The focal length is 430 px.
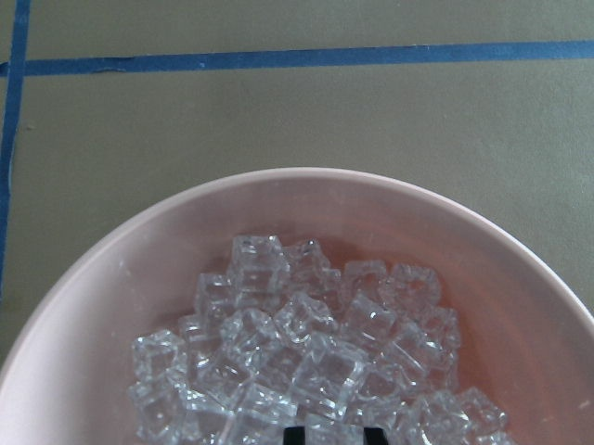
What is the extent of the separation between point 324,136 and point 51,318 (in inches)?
6.22

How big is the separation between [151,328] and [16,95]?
6.78 inches

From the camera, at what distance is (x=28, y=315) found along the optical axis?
0.236m

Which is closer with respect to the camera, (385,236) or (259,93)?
(385,236)

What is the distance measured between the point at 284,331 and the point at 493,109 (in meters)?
0.164

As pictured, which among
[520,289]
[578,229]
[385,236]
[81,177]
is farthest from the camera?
[81,177]

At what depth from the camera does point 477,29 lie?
240 millimetres

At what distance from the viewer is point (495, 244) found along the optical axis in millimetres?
134

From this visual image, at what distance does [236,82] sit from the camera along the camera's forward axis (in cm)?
24.6

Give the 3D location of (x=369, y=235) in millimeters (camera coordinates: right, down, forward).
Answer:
(29, 6, 172)

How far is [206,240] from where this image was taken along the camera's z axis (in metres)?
0.173

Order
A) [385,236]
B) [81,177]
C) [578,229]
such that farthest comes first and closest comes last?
[81,177], [578,229], [385,236]

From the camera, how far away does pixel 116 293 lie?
16.2cm

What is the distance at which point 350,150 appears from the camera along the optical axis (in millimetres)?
236

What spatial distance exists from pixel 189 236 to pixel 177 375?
0.066 m

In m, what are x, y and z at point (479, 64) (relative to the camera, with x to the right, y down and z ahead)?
(0.100, -0.087, 0.238)

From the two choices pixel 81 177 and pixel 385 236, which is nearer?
pixel 385 236

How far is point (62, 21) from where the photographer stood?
25.8 cm

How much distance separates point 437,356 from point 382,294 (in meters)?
0.033

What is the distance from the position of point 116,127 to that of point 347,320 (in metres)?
0.171

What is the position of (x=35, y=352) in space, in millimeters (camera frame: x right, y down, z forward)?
(-85, 43, 139)

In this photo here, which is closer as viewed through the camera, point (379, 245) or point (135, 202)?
point (379, 245)

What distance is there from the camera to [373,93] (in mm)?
239
